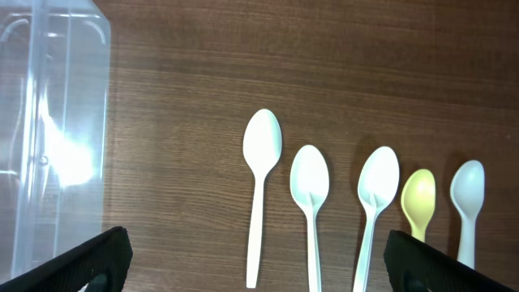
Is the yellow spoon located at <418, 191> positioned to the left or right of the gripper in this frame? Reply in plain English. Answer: For the yellow spoon located at <418, 191>, it's right.
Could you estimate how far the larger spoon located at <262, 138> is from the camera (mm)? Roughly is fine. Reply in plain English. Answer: Depth: 254 millimeters.
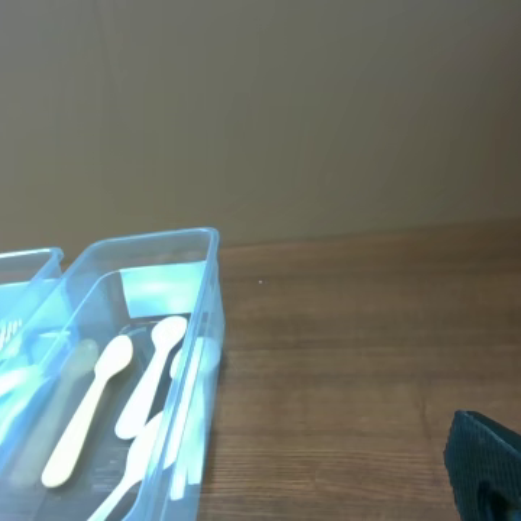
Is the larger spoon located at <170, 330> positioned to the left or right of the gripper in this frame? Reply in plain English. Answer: For the larger spoon located at <170, 330>, it's left.
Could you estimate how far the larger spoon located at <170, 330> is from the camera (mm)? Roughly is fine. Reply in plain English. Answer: Depth: 462 millimeters.
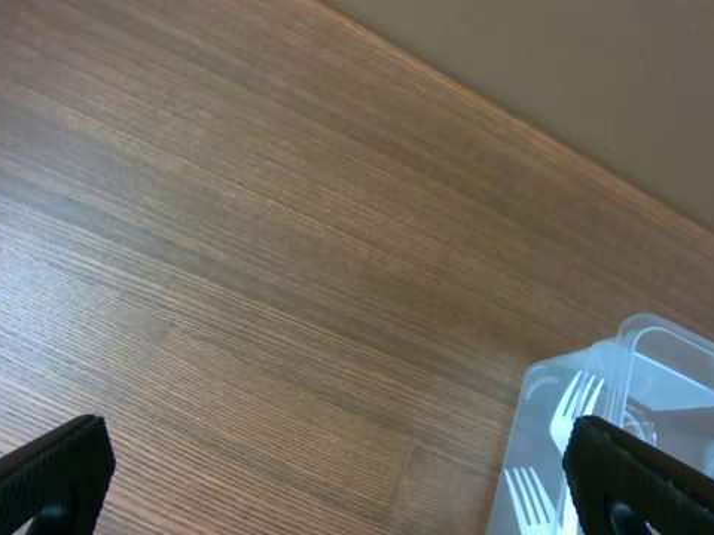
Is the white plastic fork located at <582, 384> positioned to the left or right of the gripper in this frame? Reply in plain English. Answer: For the white plastic fork located at <582, 384>, it's right.
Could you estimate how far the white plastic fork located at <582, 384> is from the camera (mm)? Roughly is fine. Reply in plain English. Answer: Depth: 264 millimeters.
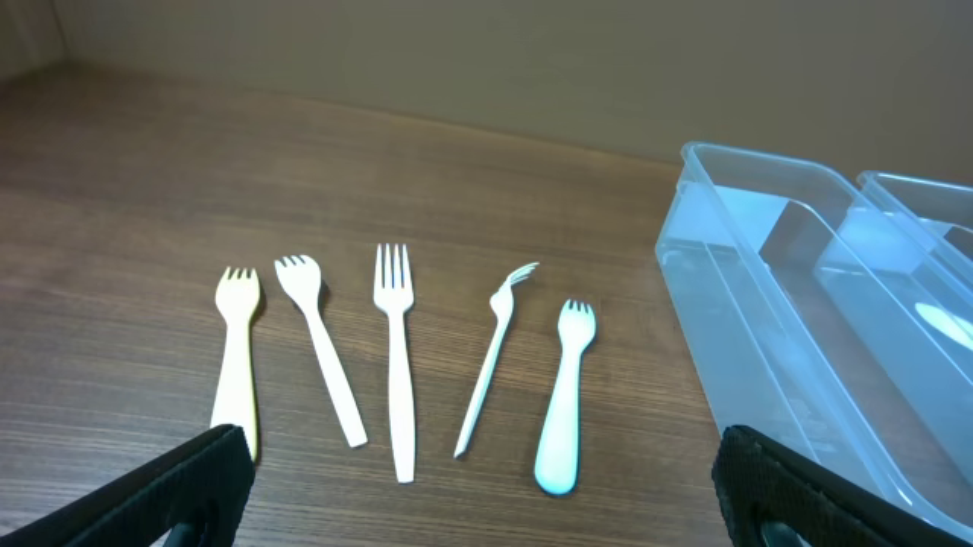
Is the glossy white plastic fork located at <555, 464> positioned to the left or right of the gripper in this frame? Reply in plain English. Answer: For the glossy white plastic fork located at <555, 464>, it's right.
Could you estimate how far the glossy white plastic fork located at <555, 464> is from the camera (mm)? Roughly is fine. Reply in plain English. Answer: Depth: 260 millimeters.
